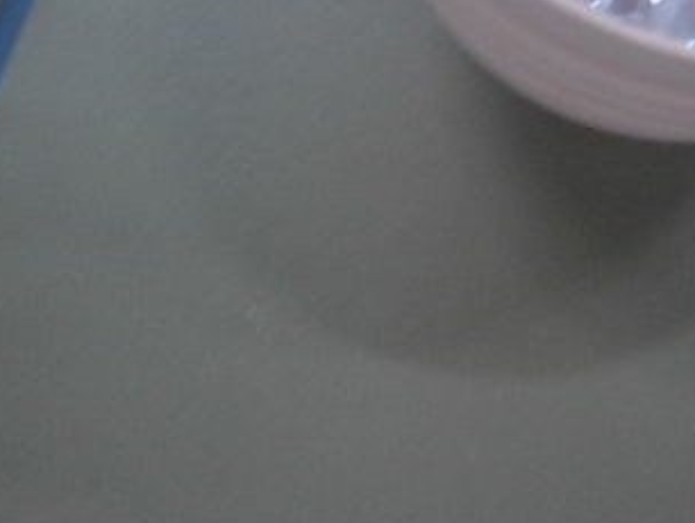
**Question:** Can you measure pixel x=394, y=410 to pixel x=310, y=289, in cm? Reply in plain English.
**Answer:** I get 4.1 cm.

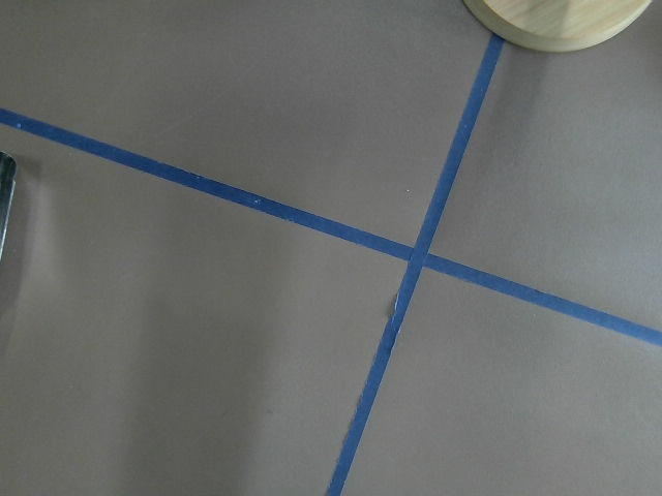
**Question:** Can you measure pixel x=632, y=385 to pixel x=83, y=109, in cm? Reply in plain English.
**Answer:** I get 42.5 cm.

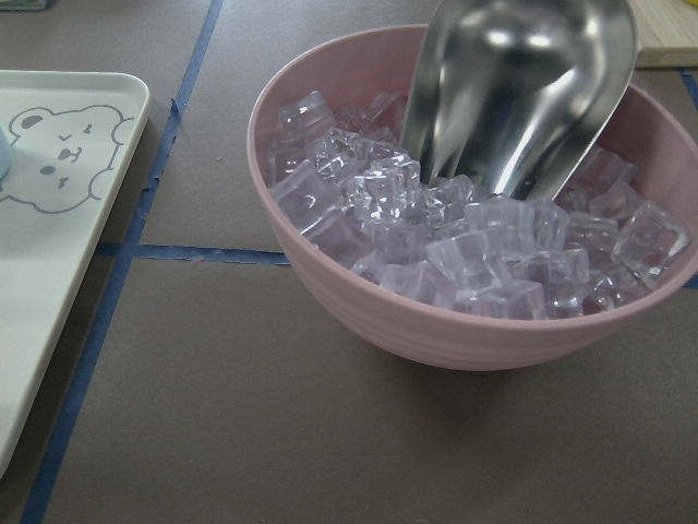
**Question:** Can you measure pixel x=336, y=364 to pixel x=216, y=501, in cm? Reply in plain English.
**Answer:** I get 8.6 cm.

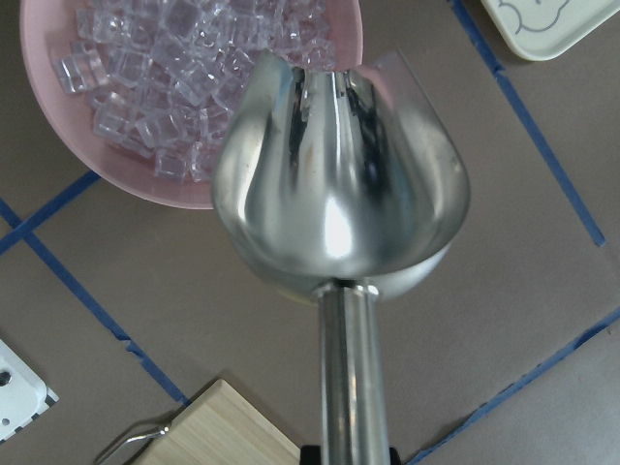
**Question:** Can you measure pixel x=549, y=252 to pixel x=195, y=33, in cm? Reply in plain English.
**Answer:** I get 35.6 cm.

